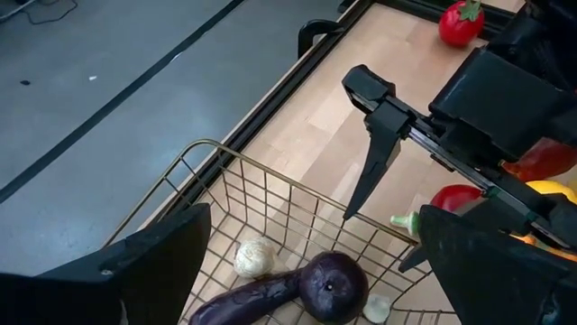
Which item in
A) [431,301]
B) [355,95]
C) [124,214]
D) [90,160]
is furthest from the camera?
[90,160]

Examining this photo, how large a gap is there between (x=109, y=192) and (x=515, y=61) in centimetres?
154.8

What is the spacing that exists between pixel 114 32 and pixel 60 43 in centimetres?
34.0

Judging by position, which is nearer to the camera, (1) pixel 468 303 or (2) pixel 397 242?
(1) pixel 468 303

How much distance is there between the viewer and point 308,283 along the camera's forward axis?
11.08 inches

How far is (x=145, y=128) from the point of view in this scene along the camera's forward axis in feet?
4.98

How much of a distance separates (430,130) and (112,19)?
240.7cm

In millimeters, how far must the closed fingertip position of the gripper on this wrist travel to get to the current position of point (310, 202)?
288

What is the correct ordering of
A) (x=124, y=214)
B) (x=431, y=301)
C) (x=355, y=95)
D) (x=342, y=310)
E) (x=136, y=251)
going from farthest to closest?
(x=124, y=214)
(x=431, y=301)
(x=342, y=310)
(x=355, y=95)
(x=136, y=251)

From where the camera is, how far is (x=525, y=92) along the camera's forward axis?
0.14m

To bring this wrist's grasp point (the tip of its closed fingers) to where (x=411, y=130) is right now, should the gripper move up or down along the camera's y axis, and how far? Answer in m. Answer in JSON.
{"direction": "up", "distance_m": 0.044}

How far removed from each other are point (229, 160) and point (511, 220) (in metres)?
0.34

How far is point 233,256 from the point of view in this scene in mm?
363

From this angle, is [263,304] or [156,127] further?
[156,127]

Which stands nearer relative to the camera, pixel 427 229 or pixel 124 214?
pixel 427 229

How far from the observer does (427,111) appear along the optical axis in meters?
0.46

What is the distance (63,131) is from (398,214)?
1790 mm

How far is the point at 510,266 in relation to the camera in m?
0.07

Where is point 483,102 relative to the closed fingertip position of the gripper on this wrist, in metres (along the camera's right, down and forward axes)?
(0.094, -0.053, 0.046)

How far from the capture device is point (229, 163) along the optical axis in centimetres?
42.8

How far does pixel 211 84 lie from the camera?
1.64m

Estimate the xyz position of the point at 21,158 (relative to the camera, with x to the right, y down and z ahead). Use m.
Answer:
(-1.368, -0.036, 1.463)

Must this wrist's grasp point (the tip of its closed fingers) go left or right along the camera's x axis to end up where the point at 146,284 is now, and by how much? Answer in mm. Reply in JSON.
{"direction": "left", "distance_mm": 43}

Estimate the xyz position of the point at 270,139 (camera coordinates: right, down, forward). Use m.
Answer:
(-0.031, -0.040, 0.446)

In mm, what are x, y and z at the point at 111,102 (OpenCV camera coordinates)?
(-1003, -351, 1614)

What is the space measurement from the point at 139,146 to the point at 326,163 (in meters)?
1.33

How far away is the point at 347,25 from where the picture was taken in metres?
0.56
